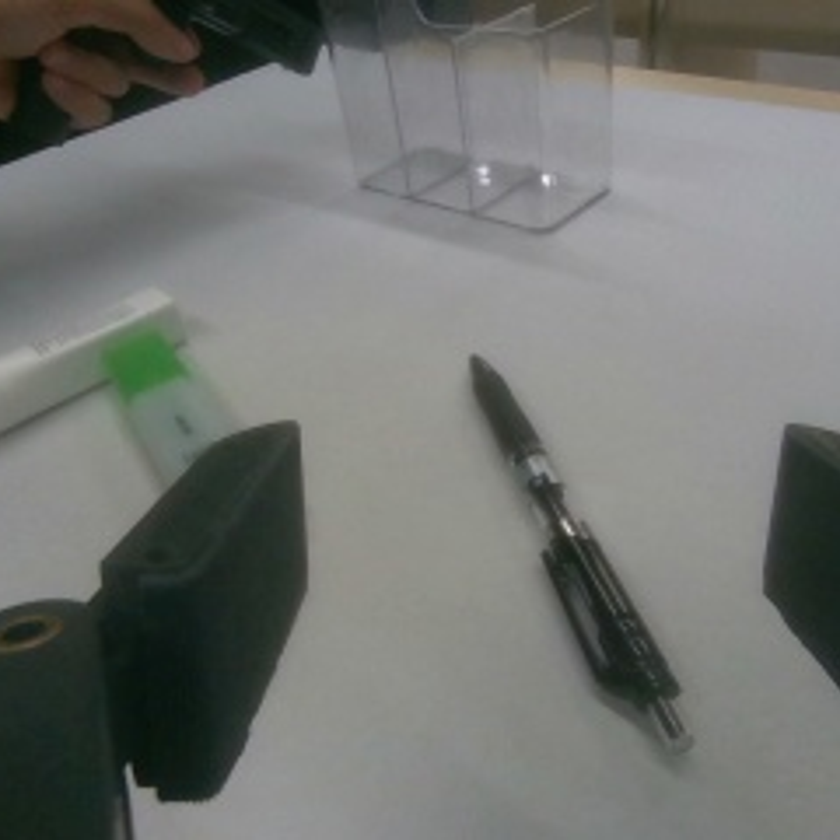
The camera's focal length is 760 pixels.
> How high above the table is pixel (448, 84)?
62 mm
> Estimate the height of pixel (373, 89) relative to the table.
53 mm
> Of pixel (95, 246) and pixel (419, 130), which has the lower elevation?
Pixel (95, 246)
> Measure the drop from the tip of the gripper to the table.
84 mm
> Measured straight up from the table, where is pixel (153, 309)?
19 mm
